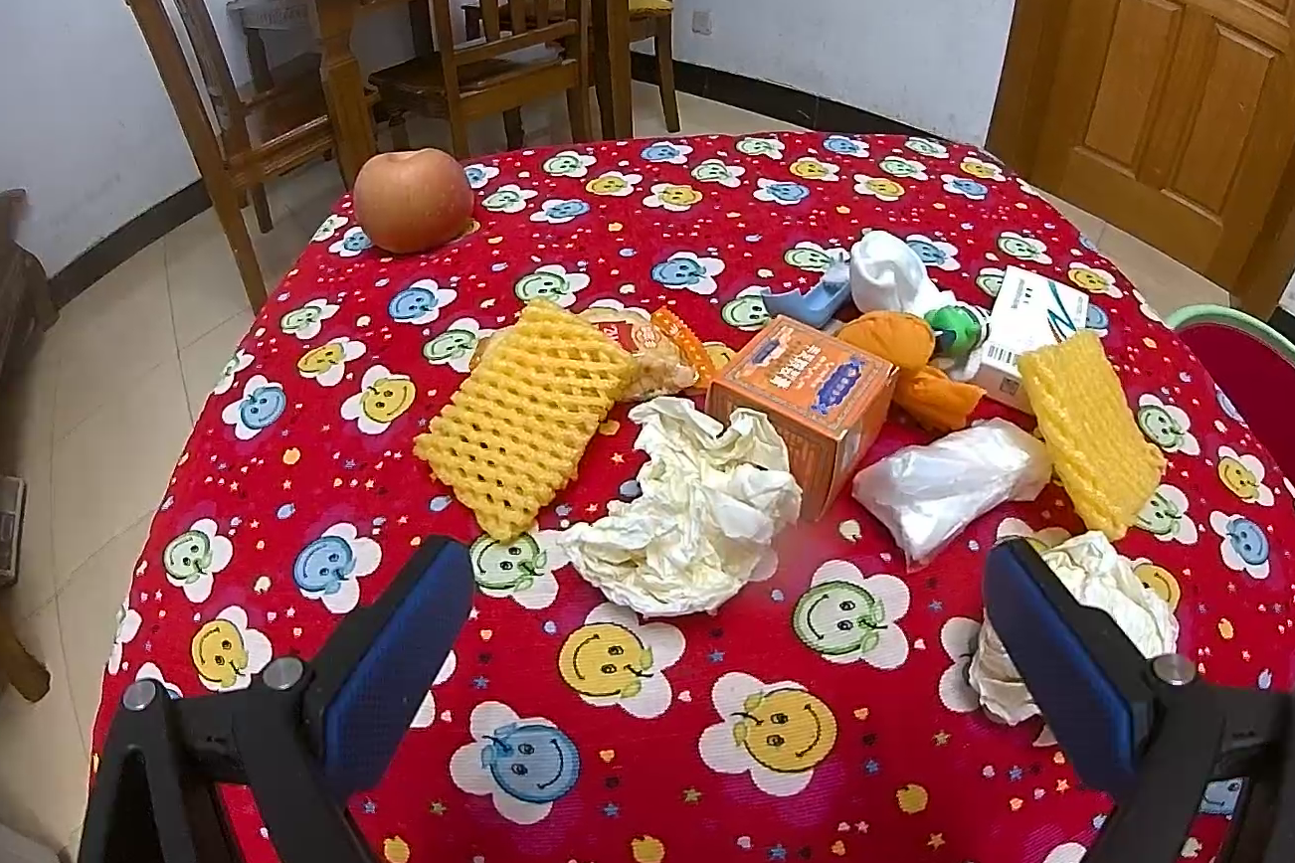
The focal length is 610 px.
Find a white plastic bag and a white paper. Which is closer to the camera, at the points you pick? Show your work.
White plastic bag: pixel (929, 490), depth ≈ 19.1 cm
White paper: pixel (708, 513), depth ≈ 16.9 cm
Depths: 16.9 < 19.1
Closer: white paper
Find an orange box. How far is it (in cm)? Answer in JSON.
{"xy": [825, 392], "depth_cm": 19.4}
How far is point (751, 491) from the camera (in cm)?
17.1
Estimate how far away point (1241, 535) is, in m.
0.196
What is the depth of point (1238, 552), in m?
0.190
